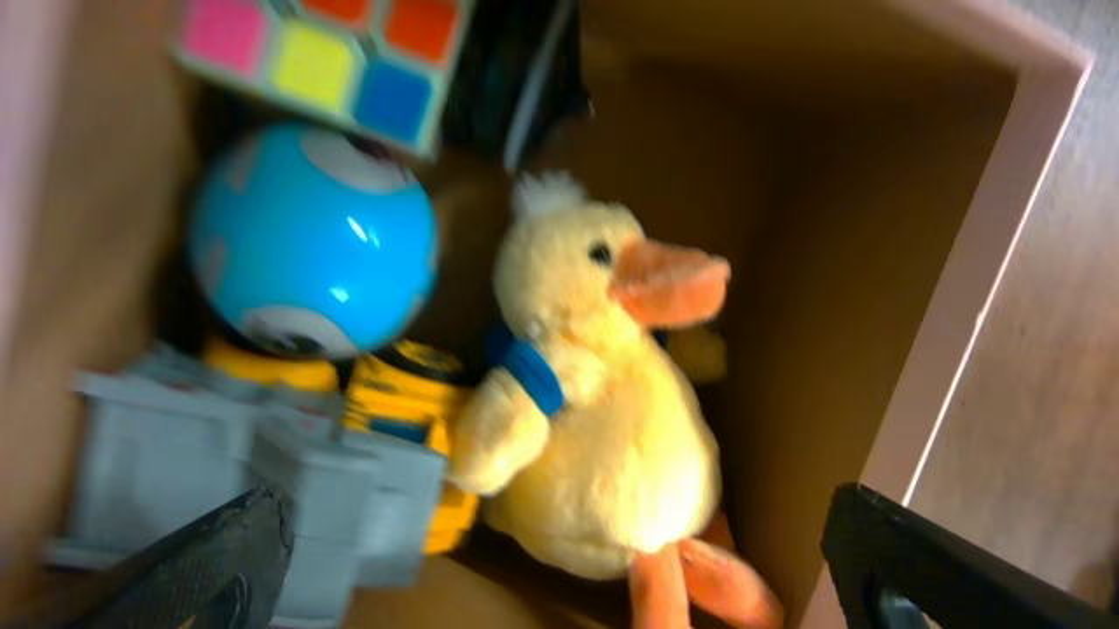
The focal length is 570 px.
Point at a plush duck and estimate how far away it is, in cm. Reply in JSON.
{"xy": [584, 442], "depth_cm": 15.8}
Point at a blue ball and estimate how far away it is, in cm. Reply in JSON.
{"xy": [312, 245], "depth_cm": 12.8}
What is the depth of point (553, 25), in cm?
15.2
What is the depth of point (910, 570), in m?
0.074
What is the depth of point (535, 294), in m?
0.160
